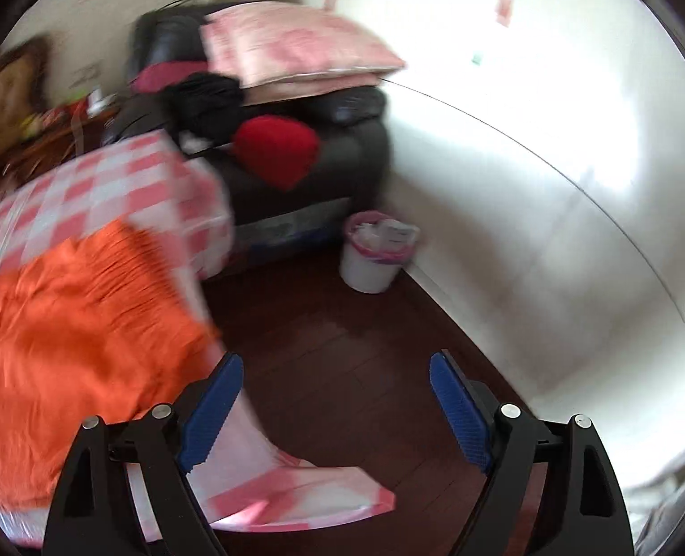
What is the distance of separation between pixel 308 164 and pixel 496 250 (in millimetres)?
587

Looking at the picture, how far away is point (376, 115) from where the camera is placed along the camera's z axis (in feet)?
2.725

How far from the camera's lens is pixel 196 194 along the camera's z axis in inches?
20.45

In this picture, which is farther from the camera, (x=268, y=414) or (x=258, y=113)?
(x=268, y=414)

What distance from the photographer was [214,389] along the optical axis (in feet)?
0.253

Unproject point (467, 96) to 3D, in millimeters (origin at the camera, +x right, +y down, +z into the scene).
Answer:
(352, -508, 590)

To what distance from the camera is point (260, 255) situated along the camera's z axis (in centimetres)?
86.6

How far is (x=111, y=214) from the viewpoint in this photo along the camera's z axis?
226 mm

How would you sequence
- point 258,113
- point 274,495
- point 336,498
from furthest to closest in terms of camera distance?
point 258,113, point 336,498, point 274,495

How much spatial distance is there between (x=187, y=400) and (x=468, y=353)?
1022 mm

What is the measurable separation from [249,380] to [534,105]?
1.069 metres

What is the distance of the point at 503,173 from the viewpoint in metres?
0.618

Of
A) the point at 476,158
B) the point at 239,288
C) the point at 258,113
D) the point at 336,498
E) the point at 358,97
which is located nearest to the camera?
the point at 336,498

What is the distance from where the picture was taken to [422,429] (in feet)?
2.360

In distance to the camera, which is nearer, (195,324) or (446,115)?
(195,324)

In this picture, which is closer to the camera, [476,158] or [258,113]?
[258,113]

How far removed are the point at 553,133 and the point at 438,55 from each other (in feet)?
1.343

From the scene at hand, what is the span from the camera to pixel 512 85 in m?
0.471

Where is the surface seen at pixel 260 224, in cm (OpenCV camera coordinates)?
(-23.7, -15.7, 76.6)

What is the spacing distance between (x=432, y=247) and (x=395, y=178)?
0.922ft

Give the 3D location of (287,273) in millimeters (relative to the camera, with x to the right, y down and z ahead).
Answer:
(-202, -16, 1003)

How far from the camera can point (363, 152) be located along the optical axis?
81.8cm

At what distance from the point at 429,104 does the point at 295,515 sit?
3.138 feet
